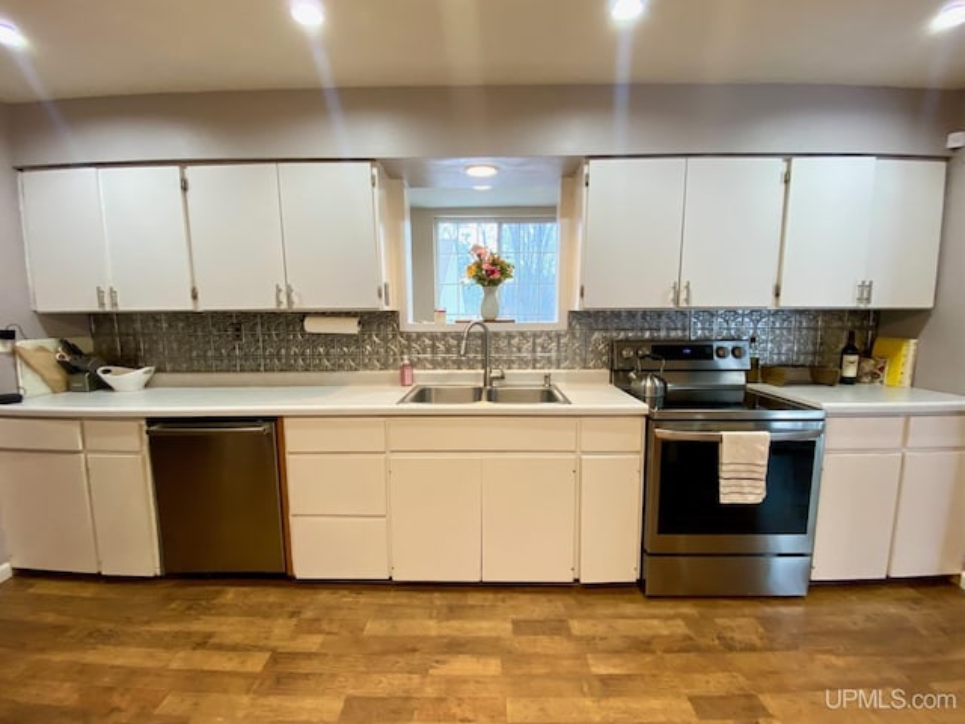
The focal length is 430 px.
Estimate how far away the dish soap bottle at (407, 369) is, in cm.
252.3
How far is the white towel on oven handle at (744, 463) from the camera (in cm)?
188.8
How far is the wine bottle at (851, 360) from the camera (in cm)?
239.3
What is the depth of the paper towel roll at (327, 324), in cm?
246.9
